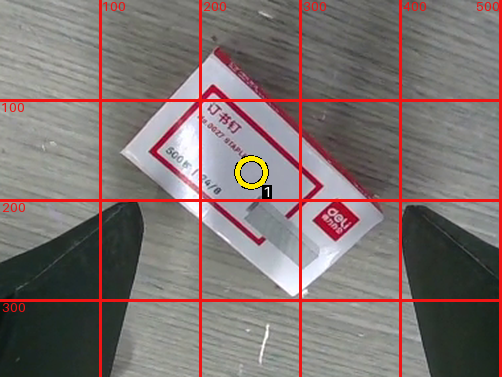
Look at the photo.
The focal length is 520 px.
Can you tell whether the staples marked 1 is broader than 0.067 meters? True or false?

False.

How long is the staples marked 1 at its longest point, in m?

0.068

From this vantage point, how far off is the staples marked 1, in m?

0.148

